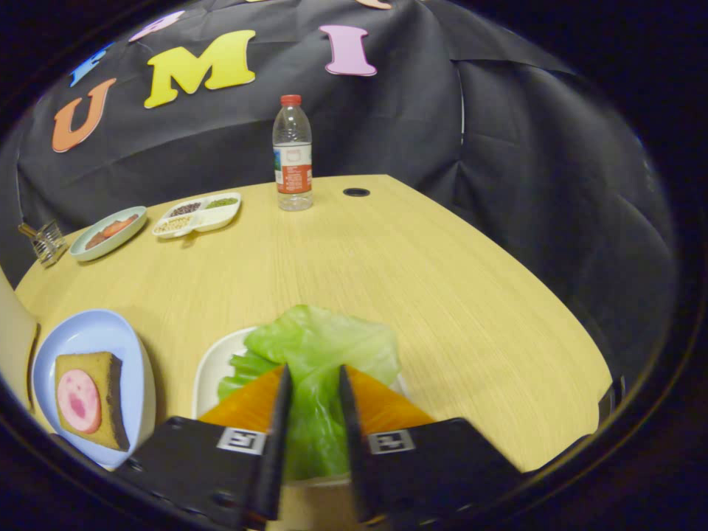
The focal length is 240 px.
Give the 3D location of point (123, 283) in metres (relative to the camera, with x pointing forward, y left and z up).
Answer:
(0.208, 0.315, -0.027)

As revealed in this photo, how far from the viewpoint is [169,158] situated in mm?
468

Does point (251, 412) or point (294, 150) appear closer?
point (251, 412)

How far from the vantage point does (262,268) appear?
0.257 meters

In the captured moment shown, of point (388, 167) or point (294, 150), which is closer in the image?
point (294, 150)

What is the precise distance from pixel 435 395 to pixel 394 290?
12.7 cm

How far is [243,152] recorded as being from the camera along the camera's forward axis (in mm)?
563

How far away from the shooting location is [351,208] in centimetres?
40.5

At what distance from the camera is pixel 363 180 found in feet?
1.879

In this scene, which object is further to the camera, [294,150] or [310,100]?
[310,100]

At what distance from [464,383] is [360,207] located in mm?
352

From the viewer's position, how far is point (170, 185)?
0.516 m

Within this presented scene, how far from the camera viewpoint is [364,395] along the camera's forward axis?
0.336 feet

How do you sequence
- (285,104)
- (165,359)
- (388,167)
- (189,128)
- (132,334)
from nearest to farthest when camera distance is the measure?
(132,334) < (165,359) < (285,104) < (189,128) < (388,167)

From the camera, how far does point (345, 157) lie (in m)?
0.695

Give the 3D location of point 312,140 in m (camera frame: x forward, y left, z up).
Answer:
(0.625, 0.115, 0.440)

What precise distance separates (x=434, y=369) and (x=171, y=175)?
0.799 meters

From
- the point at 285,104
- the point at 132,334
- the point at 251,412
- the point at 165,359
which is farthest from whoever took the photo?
the point at 285,104

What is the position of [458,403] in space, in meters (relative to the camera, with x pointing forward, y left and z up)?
(0.134, -0.081, -0.114)

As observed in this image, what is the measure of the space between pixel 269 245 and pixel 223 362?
0.635ft

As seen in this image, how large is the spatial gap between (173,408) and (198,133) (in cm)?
74.1

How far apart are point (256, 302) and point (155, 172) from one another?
2.176ft

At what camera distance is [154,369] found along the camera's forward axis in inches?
5.00
